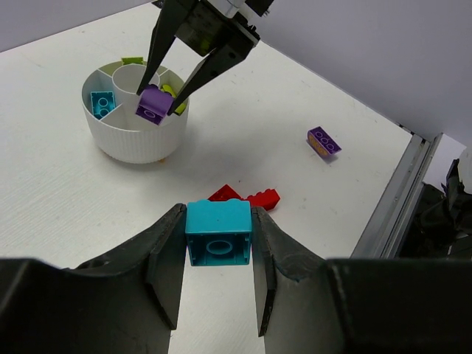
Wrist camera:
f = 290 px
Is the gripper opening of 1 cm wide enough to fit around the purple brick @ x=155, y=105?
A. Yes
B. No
B
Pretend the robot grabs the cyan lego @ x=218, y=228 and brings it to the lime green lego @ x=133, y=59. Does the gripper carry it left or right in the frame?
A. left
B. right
A
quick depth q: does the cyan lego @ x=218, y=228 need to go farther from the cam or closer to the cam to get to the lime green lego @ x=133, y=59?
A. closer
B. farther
B
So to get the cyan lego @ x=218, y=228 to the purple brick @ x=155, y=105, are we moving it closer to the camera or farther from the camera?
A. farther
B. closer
A
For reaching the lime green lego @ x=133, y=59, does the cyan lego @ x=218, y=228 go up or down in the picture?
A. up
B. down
A
